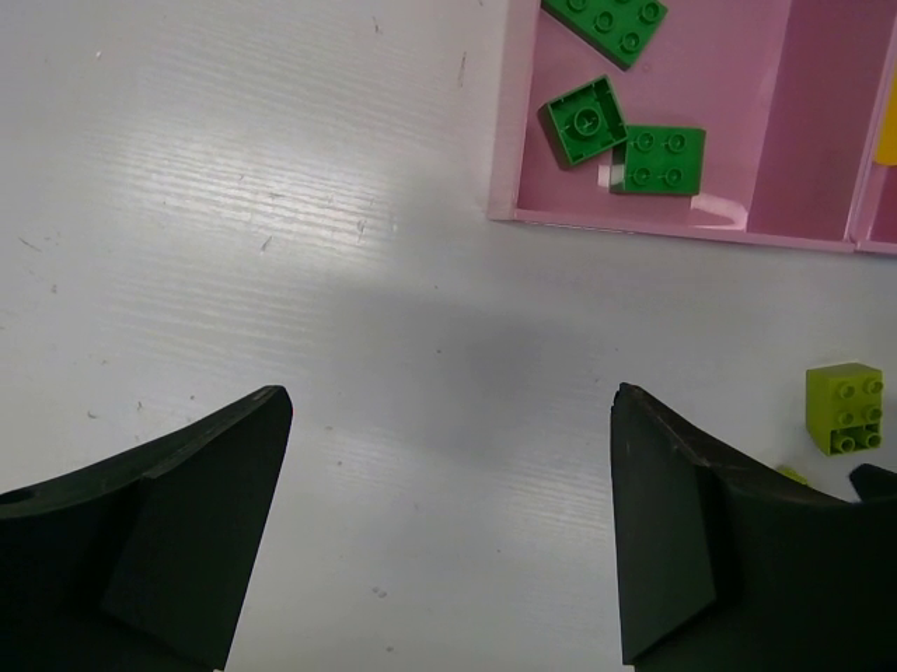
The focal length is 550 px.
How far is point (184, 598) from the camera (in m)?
0.095
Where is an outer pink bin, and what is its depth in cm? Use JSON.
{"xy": [786, 80], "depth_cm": 27.7}
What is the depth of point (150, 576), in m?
0.084
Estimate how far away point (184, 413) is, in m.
0.297
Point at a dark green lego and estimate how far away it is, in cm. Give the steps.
Pixel: (662, 157)
Edge pixels: (613, 158), (702, 163)
Span in pixels = √((702 - 613)² + (163 - 158)²) = 89 px
True span ≈ 4.5 cm
Depth = focal length × true span / span in pixels = 550 × 4.5 / 89 = 27.8 cm
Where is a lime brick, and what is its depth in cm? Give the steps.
Pixel: (845, 409)
Edge pixels: (845, 364), (845, 452)
Span in pixels = 452 - 364 = 88 px
True span ≈ 5.2 cm
Depth = focal length × true span / span in pixels = 550 × 5.2 / 88 = 32.5 cm
